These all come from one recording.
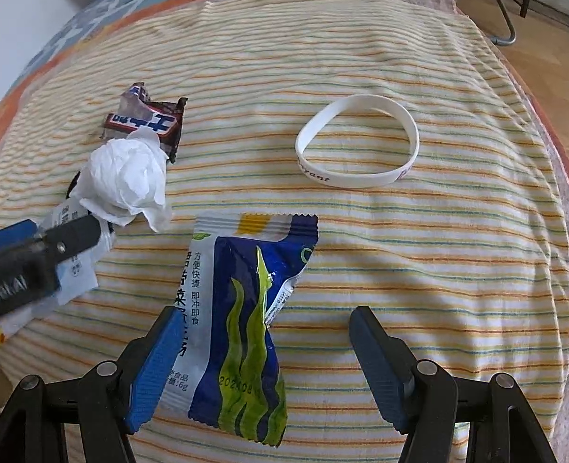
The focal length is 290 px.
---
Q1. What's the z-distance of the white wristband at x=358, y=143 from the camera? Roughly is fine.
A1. 152 millimeters

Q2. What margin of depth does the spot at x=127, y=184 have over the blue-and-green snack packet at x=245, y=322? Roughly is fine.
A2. 26 millimeters

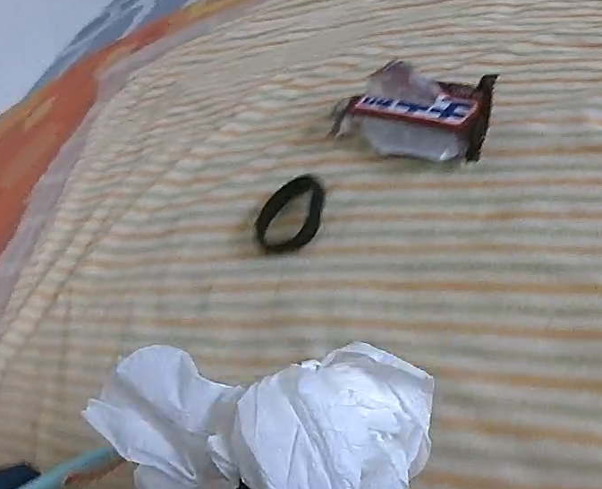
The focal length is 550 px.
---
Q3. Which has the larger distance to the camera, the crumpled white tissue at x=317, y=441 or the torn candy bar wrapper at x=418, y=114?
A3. the torn candy bar wrapper

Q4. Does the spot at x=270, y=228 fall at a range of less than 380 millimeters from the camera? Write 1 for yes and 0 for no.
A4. 1

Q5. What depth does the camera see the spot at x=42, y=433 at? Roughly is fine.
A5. 245 millimeters

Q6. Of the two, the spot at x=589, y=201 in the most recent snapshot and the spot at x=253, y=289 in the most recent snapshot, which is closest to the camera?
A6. the spot at x=589, y=201 in the most recent snapshot

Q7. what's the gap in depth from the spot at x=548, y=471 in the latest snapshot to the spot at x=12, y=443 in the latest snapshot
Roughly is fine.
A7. 116 millimeters

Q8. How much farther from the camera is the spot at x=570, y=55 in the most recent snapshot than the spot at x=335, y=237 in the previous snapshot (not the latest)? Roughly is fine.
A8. 112 millimeters

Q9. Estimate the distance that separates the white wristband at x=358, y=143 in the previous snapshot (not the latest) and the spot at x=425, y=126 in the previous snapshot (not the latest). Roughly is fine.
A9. 47 millimeters

